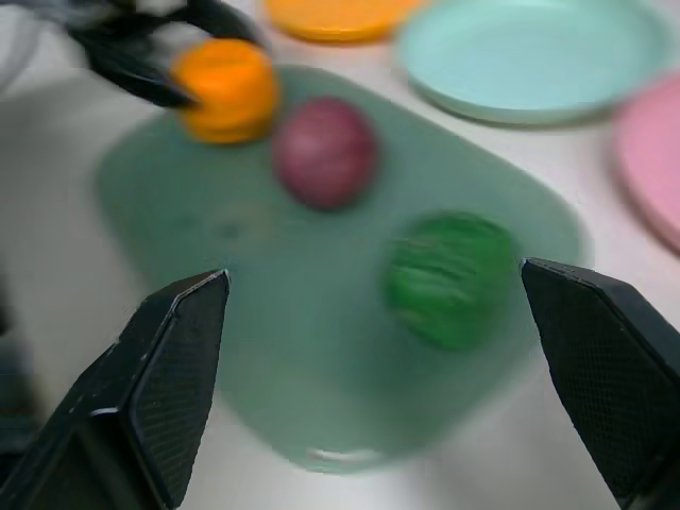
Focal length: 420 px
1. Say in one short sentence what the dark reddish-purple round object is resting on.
It is resting on a green tray-like surface.
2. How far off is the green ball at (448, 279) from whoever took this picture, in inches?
6.5 inches
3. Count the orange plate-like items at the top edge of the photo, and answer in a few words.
Just one.
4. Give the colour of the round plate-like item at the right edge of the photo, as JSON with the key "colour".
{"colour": "pink"}
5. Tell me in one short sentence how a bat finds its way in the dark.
Many bats use echolocation, making high-pitched sounds and listening for the echoes.
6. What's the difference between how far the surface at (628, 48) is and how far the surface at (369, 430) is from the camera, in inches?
5.0 inches
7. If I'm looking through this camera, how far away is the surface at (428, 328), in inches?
6.5 inches
